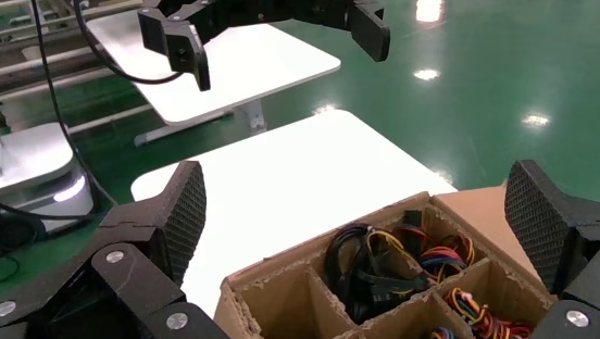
The spot at pixel 488,27: less than 2 metres from camera? True or false?
False.

What is the distance between the camera and the spot at pixel 79,74?
Somewhere near 2.3 metres.

What distance is the spot at pixel 420,8 from the camera at?
3.3 metres.

Which has more distance from the camera: the spot at pixel 249,88 or the spot at pixel 576,108?
That's the spot at pixel 576,108.

